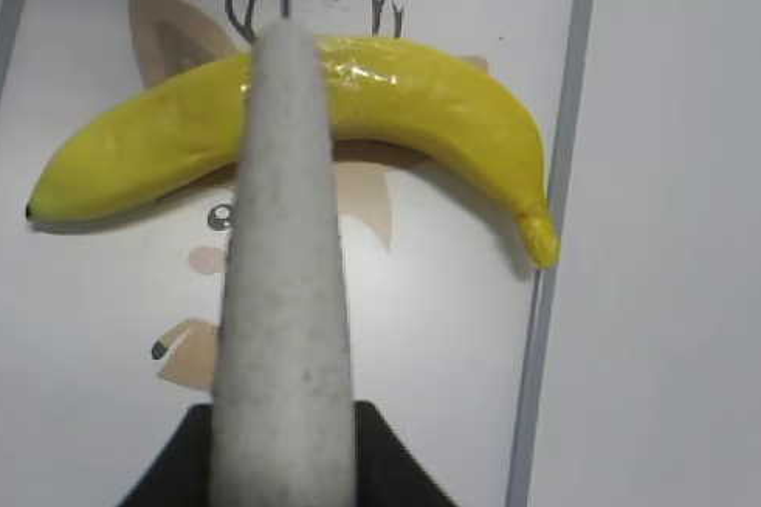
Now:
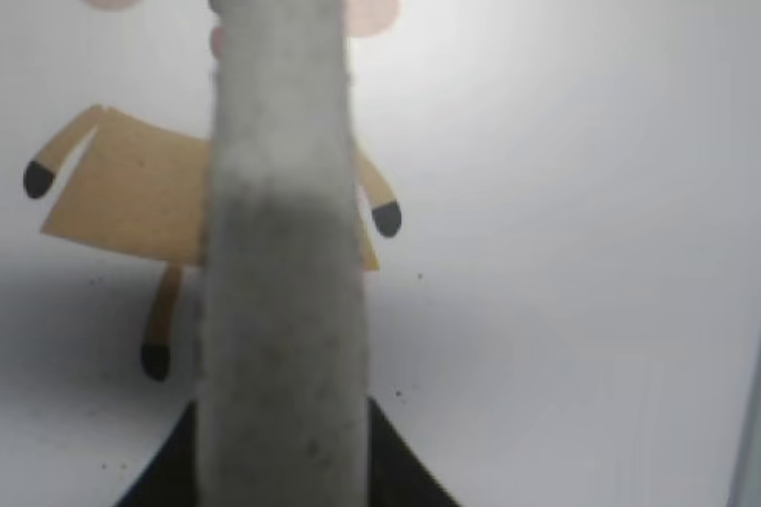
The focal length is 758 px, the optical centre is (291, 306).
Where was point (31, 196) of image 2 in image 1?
[154, 358]
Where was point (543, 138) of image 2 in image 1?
[407, 348]
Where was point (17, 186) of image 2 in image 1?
[148, 353]
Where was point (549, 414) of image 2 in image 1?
hidden
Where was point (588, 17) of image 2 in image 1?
[426, 296]
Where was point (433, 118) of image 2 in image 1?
[356, 335]
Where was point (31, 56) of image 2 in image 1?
[166, 292]
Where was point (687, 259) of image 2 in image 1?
[477, 412]
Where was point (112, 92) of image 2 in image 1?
[203, 311]
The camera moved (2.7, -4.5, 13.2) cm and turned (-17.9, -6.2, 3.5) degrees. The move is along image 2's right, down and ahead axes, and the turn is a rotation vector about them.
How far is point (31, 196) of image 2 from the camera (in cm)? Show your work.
In image 1: (154, 358)
Lens distortion: small
Corrected for the turn = (154, 358) rotated by (17.9, 6.2, -3.5) degrees = (232, 124)
Disparity in x = 232 − 31 = 201 px
Pixels from centre = 232 − 291 = -59 px
Depth = (focal length × move right − pixels from centre × move ahead) / disparity = (758 × 2.7 − (-59) × 13.2) / 201 = (2046.6 − (-778.8)) / 201 = 2825.4 / 201 = 14.1 cm
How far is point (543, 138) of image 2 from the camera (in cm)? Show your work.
In image 1: (407, 348)
Lens distortion: small
Corrected for the turn = (407, 348) rotated by (17.9, 6.2, -3.5) degrees = (494, 94)
Disparity in x = 494 − 543 = -49 px
Pixels from centre = 494 − 291 = 203 px
Depth = (focal length × move right − pixels from centre × move ahead) / disparity = (758 × 2.7 − 203 × 13.2) / (-49) = (2046.6 − 2679.6) / (-49) = -633 / (-49) = 12.9 cm
